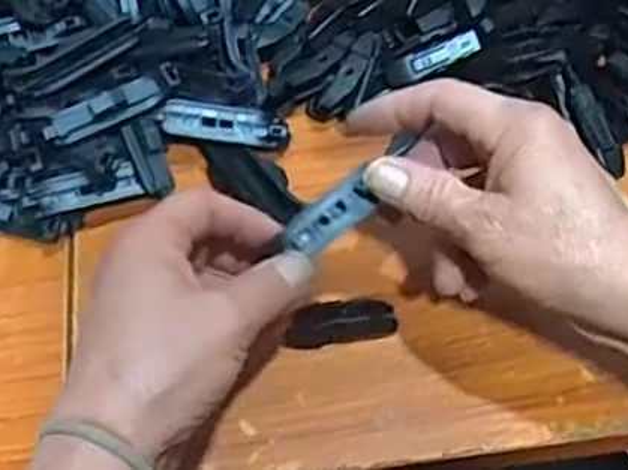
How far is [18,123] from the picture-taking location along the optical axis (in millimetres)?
423

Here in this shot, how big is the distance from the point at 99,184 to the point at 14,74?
0.230 feet

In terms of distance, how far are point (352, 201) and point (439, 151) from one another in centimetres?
4.7

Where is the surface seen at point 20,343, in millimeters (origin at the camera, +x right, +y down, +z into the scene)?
(-148, 55, 419)

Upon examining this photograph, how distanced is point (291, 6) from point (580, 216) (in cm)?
25.6

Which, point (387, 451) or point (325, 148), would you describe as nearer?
point (387, 451)

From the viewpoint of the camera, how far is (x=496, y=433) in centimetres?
38.7

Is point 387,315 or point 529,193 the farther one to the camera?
point 387,315

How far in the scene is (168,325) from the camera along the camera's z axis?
302 millimetres

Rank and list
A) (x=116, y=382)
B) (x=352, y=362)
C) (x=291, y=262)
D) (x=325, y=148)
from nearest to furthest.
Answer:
(x=116, y=382), (x=291, y=262), (x=352, y=362), (x=325, y=148)

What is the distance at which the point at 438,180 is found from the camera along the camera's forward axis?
351 mm

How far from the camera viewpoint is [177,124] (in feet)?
1.489

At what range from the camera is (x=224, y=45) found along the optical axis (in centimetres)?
46.4

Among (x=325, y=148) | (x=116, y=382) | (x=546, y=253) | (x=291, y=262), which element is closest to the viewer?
(x=116, y=382)

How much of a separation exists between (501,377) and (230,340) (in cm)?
15.2

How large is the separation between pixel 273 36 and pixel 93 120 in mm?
127

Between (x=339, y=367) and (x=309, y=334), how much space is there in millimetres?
22

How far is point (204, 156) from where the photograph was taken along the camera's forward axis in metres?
0.470

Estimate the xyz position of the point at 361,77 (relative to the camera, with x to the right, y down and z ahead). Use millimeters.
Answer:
(26, -87, 468)

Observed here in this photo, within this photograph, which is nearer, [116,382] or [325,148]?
[116,382]

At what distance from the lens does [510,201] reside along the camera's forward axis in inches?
12.96

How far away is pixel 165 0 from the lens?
467mm

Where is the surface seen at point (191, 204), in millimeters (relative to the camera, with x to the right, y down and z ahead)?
(-52, -13, 353)
